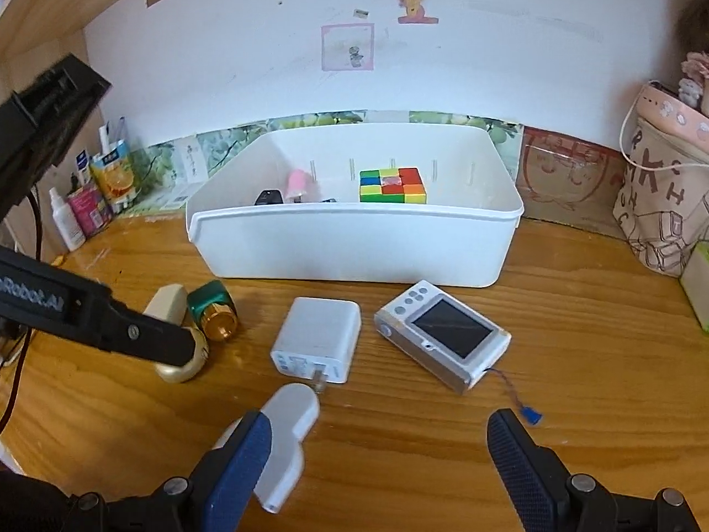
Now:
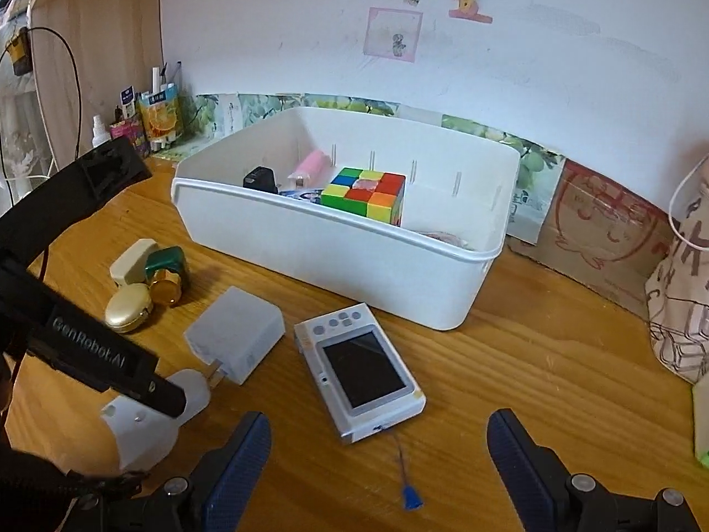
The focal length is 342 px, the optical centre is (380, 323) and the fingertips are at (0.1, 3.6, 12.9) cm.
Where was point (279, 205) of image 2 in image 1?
[320, 211]
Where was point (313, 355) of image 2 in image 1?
[408, 330]
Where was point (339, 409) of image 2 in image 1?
[454, 363]
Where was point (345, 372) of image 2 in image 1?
[441, 334]
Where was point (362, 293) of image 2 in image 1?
[410, 274]
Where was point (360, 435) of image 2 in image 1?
[476, 379]
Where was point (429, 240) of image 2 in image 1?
[468, 210]
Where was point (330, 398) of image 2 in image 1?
[442, 358]
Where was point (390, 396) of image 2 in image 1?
[485, 341]
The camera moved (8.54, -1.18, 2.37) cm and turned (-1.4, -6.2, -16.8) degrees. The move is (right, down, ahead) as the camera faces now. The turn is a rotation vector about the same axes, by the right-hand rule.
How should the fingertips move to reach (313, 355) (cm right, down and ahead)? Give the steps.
Match in image 1: (408, 330)
Lens distortion: small
Corrected for the turn = (408, 330) rotated by (1.4, 6.2, 16.8) degrees = (443, 335)
Disparity in x = 443 - 313 = 130 px
Pixels from centre = 443 - 380 = 63 px
Depth = (focal length * move right - pixels from centre * move ahead) / disparity = (342 * 8.54 - 63 * 2.37) / 130 = (2920.68 - 149.31) / 130 = 2771.37 / 130 = 21.3 cm
Right of the camera = (x - centre x) * depth / focal length = (313 - 380) * 21.3 / 342 = -4.2 cm
Down from the camera = (y - centre y) * depth / focal length = (355 - 323) * 21.3 / 342 = 2.0 cm
From the fingertips = (right, down, depth) - fingertips = (-4.2, 2.0, 21.3) - (0.1, 3.6, 12.9) = (-4.3, -1.6, 8.4) cm
Between the fingers? no
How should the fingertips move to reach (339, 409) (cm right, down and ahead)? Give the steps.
Match in image 1: (454, 363)
Lens distortion: small
Corrected for the turn = (454, 363) rotated by (1.4, 6.2, 16.8) degrees = (479, 381)
Disparity in x = 479 - 339 = 140 px
Pixels from centre = 479 - 380 = 99 px
Depth = (focal length * move right - pixels from centre * move ahead) / disparity = (342 * 8.54 - 99 * 2.37) / 140 = (2920.68 - 234.63) / 140 = 2686.05 / 140 = 19.2 cm
Right of the camera = (x - centre x) * depth / focal length = (339 - 380) * 19.2 / 342 = -2.3 cm
Down from the camera = (y - centre y) * depth / focal length = (409 - 323) * 19.2 / 342 = 4.8 cm
From the fingertips = (right, down, depth) - fingertips = (-2.3, 4.8, 19.2) - (0.1, 3.6, 12.9) = (-2.4, 1.2, 6.3) cm
Between the fingers? no
